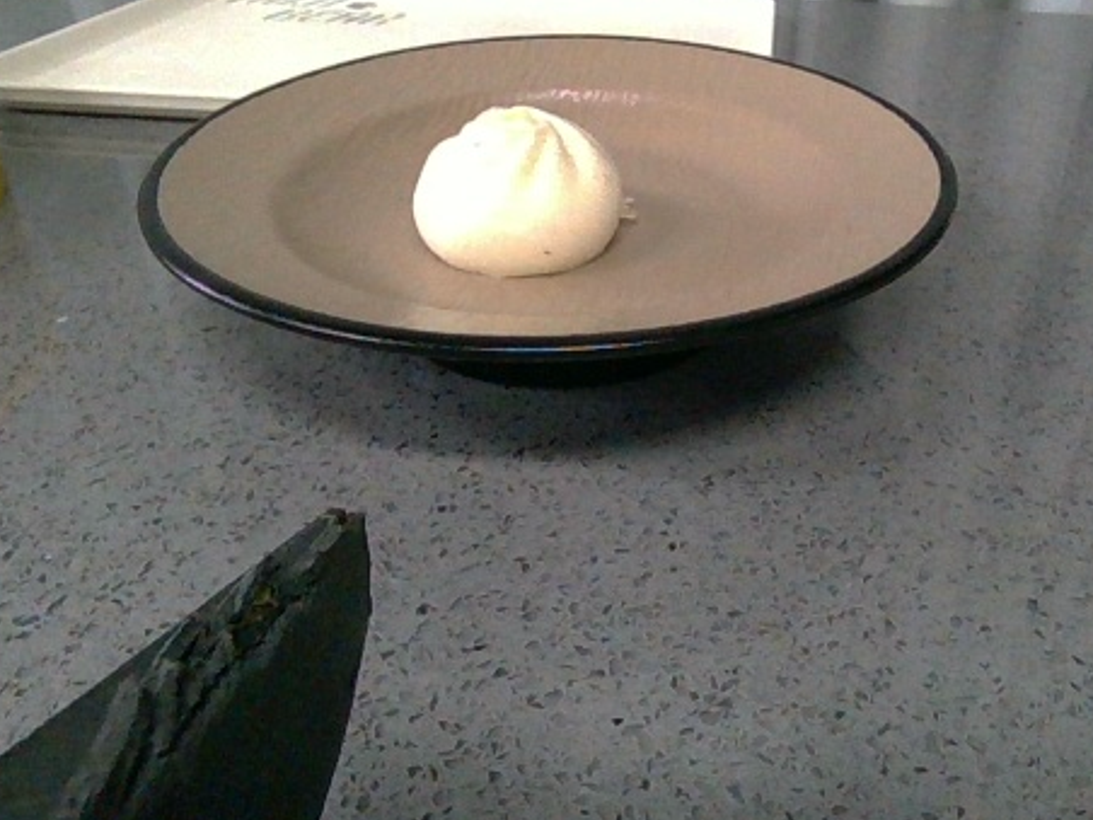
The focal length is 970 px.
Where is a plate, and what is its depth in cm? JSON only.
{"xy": [787, 192], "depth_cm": 30.0}
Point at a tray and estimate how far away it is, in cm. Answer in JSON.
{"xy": [221, 35], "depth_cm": 56.7}
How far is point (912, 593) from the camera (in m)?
0.195
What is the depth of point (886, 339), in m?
0.281
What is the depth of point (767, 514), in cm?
21.4
